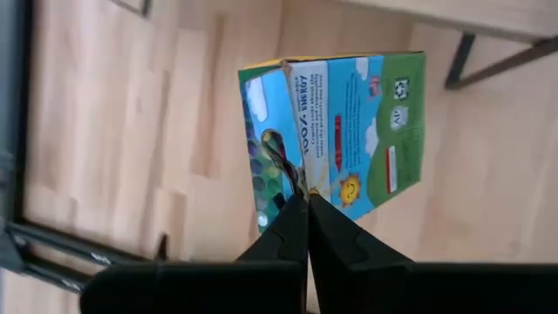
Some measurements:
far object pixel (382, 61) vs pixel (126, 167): pixel (126, 167)
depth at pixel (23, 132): 41.8 cm
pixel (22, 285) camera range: 40.7 cm
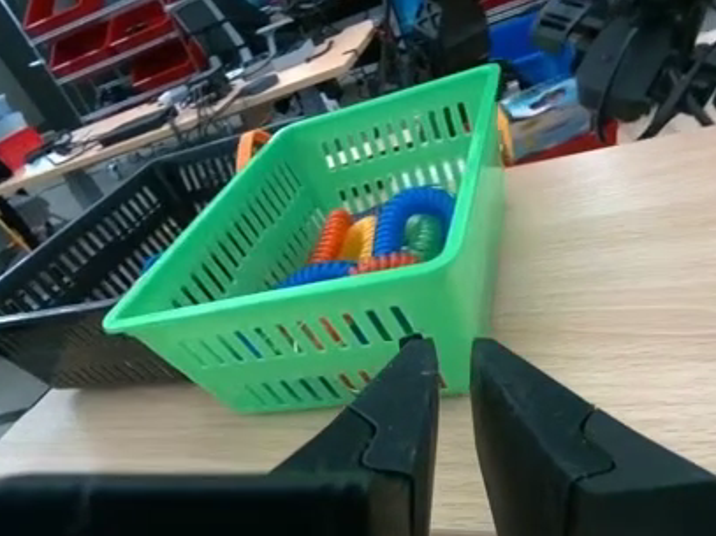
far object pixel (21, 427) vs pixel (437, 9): pixel (437, 9)
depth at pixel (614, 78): 36.2 cm
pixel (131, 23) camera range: 439.4 cm
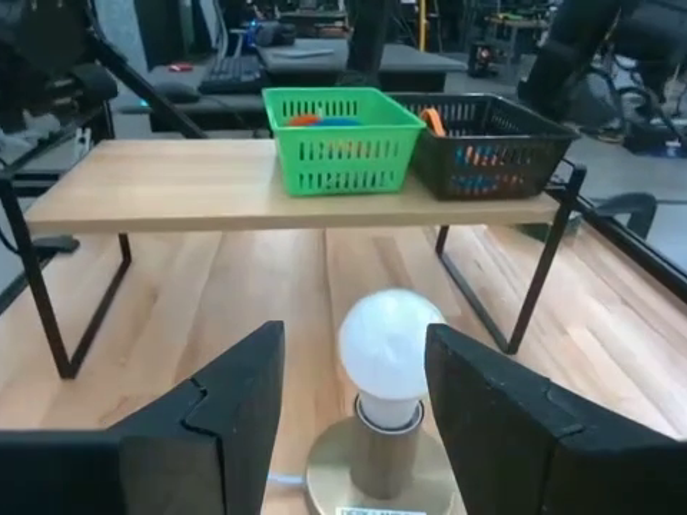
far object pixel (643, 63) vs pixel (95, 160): pixel (643, 63)
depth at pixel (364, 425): 26.4 cm
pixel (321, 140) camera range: 33.5 cm
